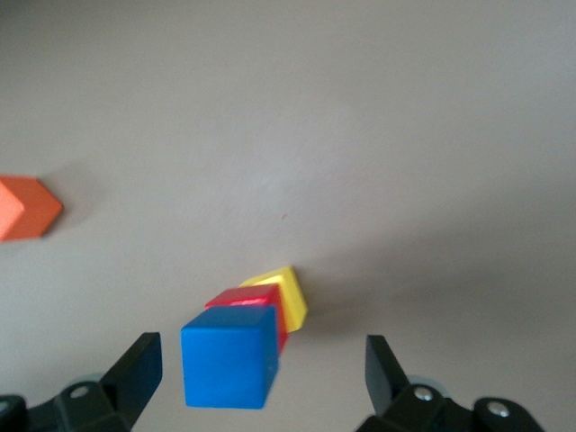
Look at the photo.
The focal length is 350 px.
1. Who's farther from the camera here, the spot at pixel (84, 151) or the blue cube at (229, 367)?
spot at pixel (84, 151)
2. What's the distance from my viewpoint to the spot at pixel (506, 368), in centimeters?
31.3
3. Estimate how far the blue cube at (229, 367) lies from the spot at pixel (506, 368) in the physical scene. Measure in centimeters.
26.2
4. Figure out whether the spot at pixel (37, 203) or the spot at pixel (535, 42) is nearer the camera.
spot at pixel (535, 42)
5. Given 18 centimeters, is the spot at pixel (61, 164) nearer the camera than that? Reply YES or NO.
NO
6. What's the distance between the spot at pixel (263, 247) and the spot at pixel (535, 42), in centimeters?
30.4
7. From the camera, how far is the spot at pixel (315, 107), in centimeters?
33.4
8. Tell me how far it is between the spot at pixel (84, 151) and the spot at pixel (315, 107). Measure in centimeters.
25.5
